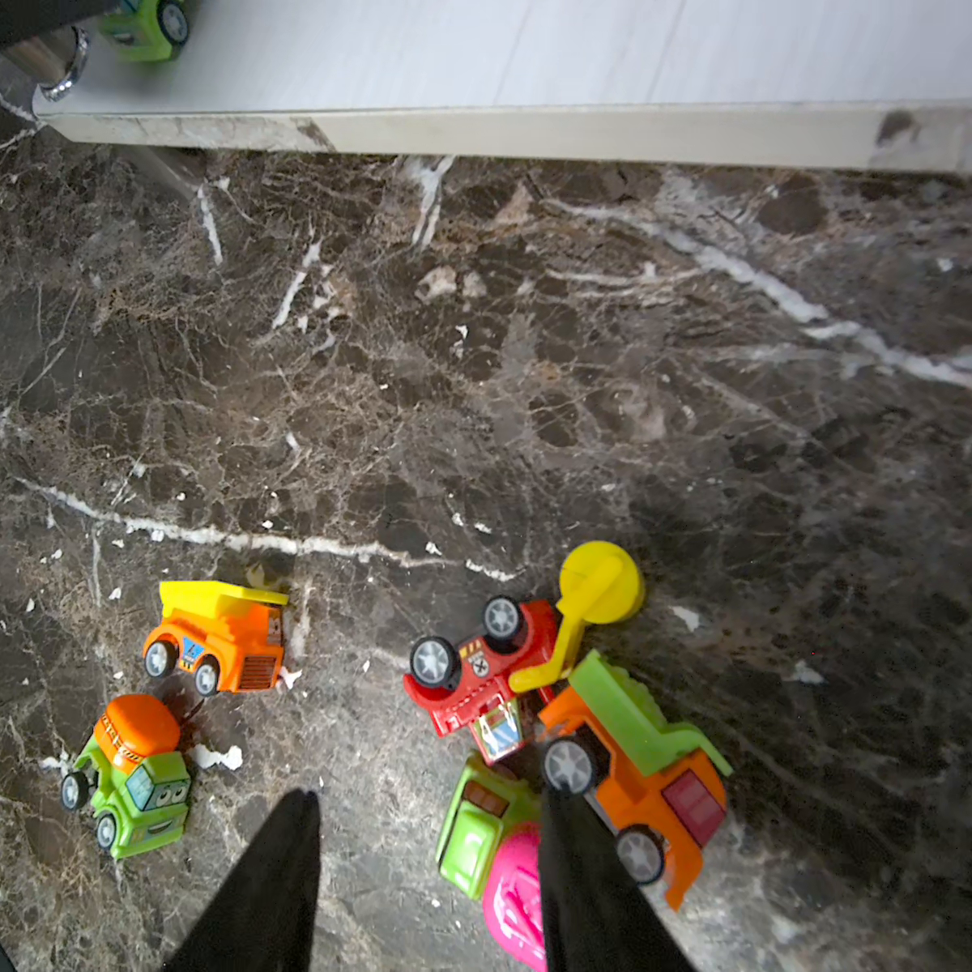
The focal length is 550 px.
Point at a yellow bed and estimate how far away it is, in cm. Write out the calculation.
Location: (206, 595)
Endpoints: (161, 600), (287, 596)
Size in pixels = sqrt((287 - 161)^2 + (600 - 596)^2) = 126 px
True size: about 4.7 cm
Distance from the camera = focal length * true size / size in pixels = 550 * 4.7 / 126 = 20.5 cm
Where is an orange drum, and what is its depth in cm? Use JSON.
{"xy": [140, 725], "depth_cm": 21.6}
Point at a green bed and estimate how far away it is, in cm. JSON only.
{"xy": [651, 756], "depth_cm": 12.7}
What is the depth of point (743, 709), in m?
0.14
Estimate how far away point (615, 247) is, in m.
0.18
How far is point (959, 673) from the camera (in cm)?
12.5
